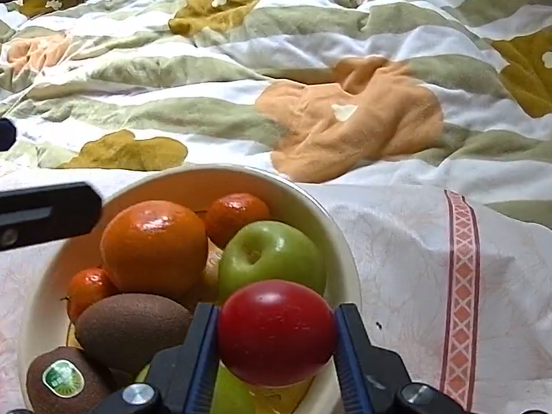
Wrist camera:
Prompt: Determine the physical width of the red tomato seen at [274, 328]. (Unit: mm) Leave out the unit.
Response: 32

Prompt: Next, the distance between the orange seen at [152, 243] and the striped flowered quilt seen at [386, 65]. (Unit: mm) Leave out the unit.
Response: 531

